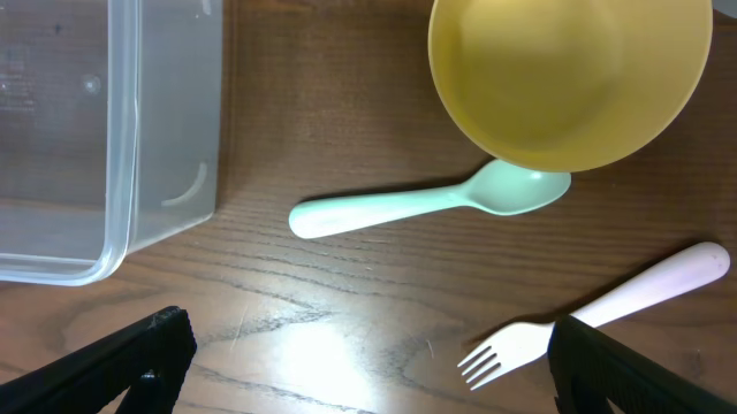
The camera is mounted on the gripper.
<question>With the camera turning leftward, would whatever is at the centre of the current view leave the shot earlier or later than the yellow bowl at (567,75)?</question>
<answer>Later</answer>
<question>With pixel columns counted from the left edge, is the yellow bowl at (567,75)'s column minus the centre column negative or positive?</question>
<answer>Positive</answer>
